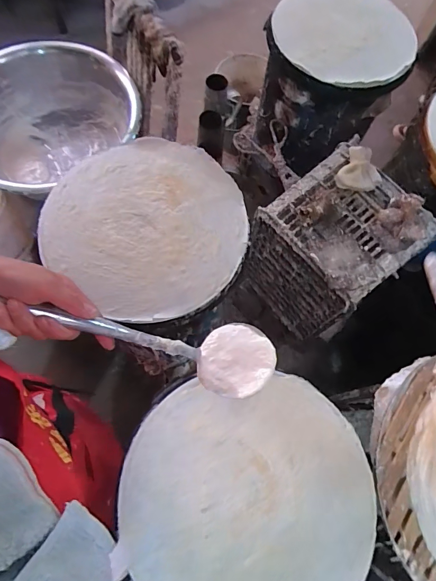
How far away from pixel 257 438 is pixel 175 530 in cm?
17.6

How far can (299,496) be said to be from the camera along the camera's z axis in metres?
0.57

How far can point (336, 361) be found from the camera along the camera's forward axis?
62.28 inches

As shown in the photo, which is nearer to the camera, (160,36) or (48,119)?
(160,36)

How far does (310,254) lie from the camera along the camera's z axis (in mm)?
829

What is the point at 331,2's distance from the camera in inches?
37.36

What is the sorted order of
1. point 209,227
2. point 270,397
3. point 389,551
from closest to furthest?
point 270,397 < point 209,227 < point 389,551

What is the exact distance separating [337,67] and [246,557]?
1.12 m

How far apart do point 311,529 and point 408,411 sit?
0.938ft

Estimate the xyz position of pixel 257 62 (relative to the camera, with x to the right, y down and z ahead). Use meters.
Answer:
(0.186, -1.061, 1.729)

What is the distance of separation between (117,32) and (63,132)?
0.38 m

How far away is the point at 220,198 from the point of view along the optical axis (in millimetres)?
745

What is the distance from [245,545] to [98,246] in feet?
1.77

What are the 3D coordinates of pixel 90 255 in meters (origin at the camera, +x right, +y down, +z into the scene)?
(-0.232, -0.063, 0.678)

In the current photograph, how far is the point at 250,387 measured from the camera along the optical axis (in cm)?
47.5

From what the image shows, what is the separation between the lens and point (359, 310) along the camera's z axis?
1.53 meters

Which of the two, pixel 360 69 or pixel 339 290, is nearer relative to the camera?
pixel 339 290

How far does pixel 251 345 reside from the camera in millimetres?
494

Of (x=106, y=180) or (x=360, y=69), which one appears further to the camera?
(x=360, y=69)

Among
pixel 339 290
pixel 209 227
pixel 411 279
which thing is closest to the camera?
pixel 209 227

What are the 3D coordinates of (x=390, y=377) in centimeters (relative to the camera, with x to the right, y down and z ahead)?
(33.9, 17.2, 73.3)

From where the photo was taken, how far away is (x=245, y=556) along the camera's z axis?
53.9cm

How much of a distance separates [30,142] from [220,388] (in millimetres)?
1117
